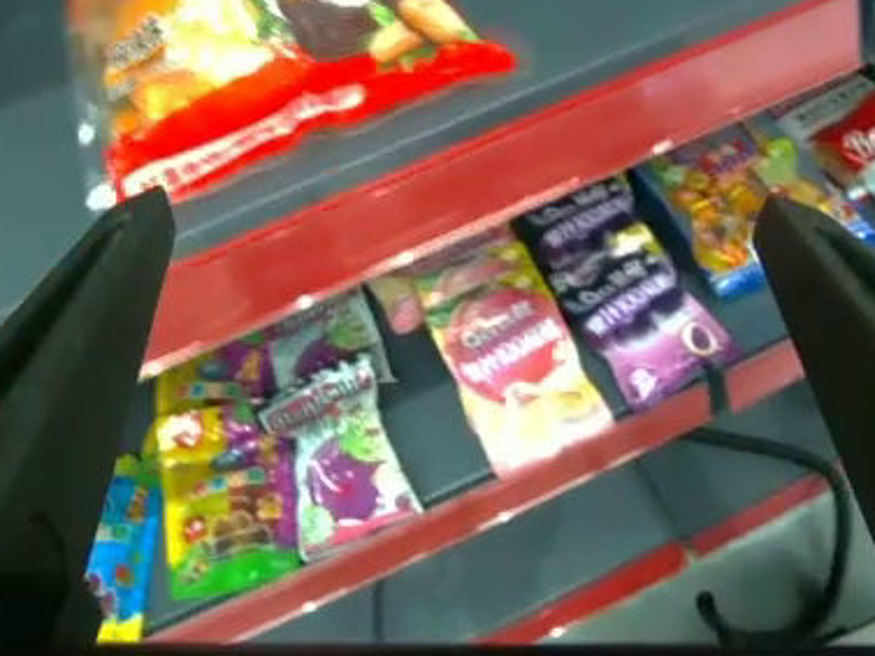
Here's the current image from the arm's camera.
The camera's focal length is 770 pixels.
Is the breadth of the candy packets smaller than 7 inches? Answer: yes
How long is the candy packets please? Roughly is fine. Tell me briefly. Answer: 8 inches end to end.
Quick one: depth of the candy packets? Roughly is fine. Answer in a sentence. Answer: I'd estimate 27 inches.
